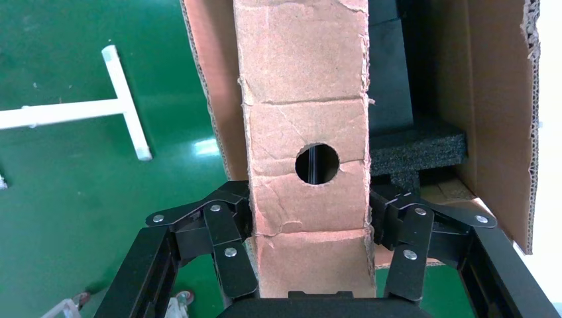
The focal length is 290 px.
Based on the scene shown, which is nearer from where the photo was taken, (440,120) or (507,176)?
(507,176)

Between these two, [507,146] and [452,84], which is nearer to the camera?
[507,146]

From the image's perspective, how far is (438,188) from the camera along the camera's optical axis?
454 mm

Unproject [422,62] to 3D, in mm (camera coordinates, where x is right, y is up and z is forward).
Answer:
(256, 182, 522)

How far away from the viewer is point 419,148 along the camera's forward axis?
405 mm

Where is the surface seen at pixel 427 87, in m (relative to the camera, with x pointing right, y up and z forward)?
(0.260, 0.134, 0.510)

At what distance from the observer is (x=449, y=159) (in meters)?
0.404

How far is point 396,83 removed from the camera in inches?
18.94

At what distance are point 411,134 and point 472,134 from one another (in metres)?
0.087

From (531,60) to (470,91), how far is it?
13.8 cm

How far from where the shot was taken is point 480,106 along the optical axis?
344 mm

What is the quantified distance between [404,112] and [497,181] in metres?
0.198

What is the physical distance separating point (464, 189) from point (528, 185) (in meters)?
0.174

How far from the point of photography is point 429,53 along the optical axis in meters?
0.487

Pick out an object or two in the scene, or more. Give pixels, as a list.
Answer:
- small box (307,152)

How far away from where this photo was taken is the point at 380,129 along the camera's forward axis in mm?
504

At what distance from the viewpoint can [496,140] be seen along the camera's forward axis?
318 mm
